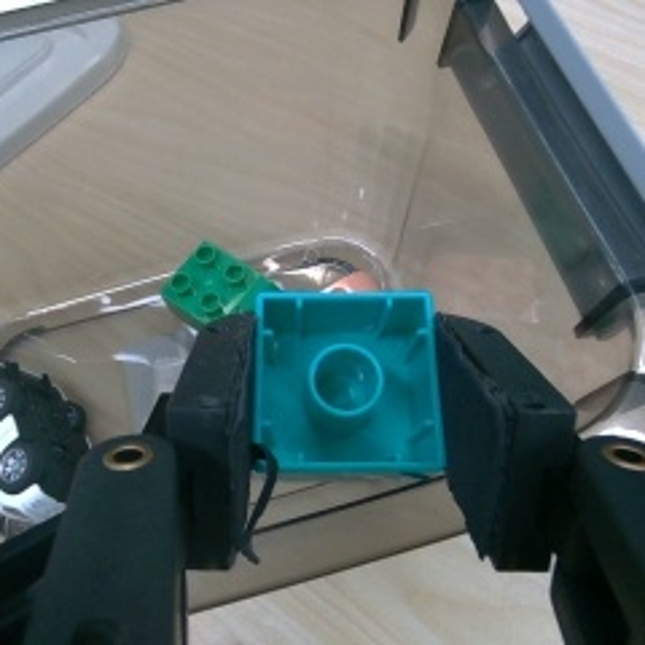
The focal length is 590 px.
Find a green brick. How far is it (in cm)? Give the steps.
Position in the image: (213, 283)
Edge pixels: (186, 319), (243, 262)
Span in pixels = √((243 − 186)² + (319 − 262)²) = 81 px
Actual span ≈ 3.4 cm
Depth = focal length × actual span / span in pixels = 590 × 3.4 / 81 = 24.8 cm
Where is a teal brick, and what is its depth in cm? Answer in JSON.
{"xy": [348, 382], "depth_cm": 10.4}
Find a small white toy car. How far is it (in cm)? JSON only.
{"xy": [12, 439], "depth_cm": 19.8}
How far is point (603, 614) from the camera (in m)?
0.06
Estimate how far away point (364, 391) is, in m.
0.10
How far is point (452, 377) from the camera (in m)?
0.09
